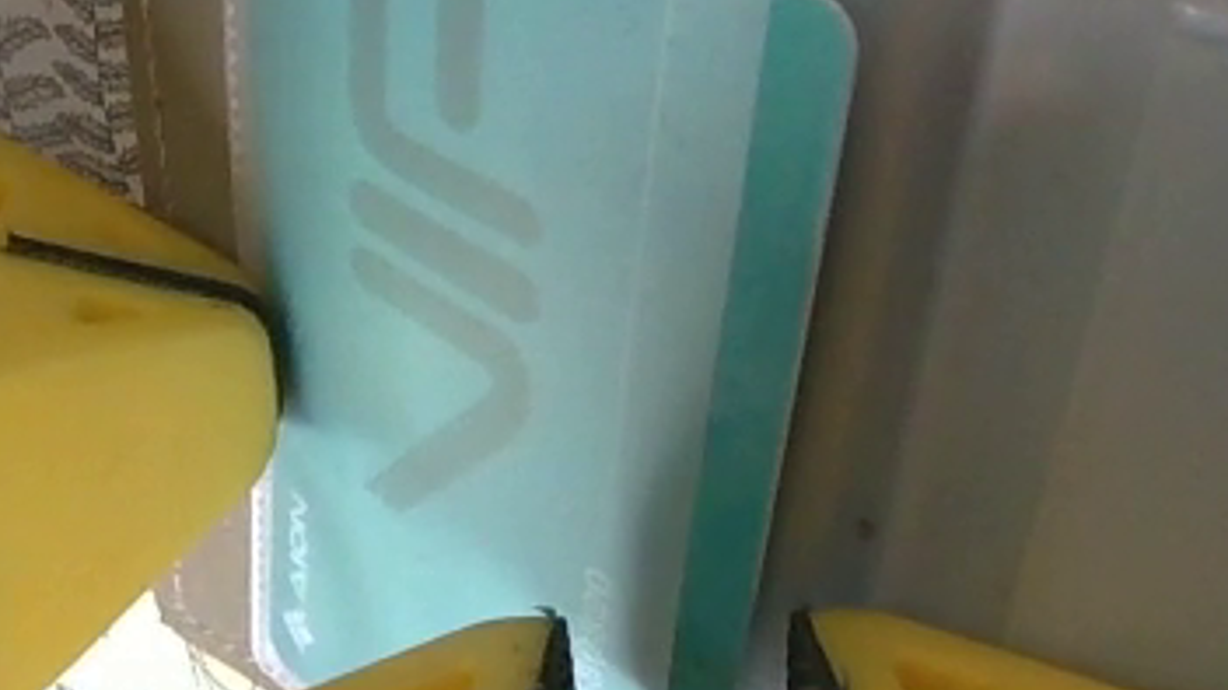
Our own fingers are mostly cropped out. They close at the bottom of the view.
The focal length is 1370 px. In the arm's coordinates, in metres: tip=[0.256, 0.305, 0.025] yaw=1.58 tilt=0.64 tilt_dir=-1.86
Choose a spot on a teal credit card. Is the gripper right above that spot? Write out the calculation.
Teal credit card: pixel (544, 127)
Going straight down, the gripper lands at: (696, 663)
Gap right in the image ~ -0.011 m
Gap up in the image ~ 0.037 m
Image right, in the arm's axes = (cos(yaw), sin(yaw)) = (cos(1.58), sin(1.58)) = (-0.009, 1.000)
Image up, in the arm's axes = (-sin(yaw), cos(yaw)) = (-1.000, -0.009)
Move = gap right * image right + gap up * image up = -0.011 * (-0.009, 1.000) + 0.037 * (-1.000, -0.009) = (-0.037, -0.011) m
Goal = tip + move = (0.256, 0.305) + (-0.037, -0.011) = (0.219, 0.294) m
Length of the move = sqrt((-0.037)**2 + (-0.011)**2) = 0.039 m
Lined up (within 0.02 m)? 0.039 >= 0.02, so no
